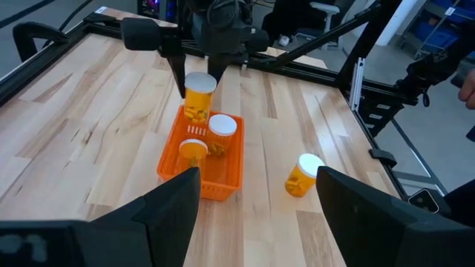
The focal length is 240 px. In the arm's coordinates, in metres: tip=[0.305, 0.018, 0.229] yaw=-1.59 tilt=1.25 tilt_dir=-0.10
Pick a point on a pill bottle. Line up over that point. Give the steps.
Pill bottle: at (199, 97)
Going straight down, the gripper lands: below the image
Error right in the image: about -0.044 m
Error up in the image: about 0.218 m
Image right, in the arm's axes = (cos(yaw), sin(yaw)) = (cos(-1.59), sin(-1.59)) = (-0.019, -1.000)
Image up, in the arm's axes = (-sin(yaw), cos(yaw)) = (1.000, -0.019)
Move = error right * image right + error up * image up = -0.044 * (-0.019, -1.000) + 0.218 * (1.000, -0.019) = (0.219, 0.040) m
New position = tip + move = (0.305, 0.018) + (0.219, 0.040) = (0.524, 0.058) m
Distance to move = sqrt(0.219^2 + 0.040^2) = 0.223 m
Lined up before moving (within 0.02 m)? 0.223 >= 0.02, so no
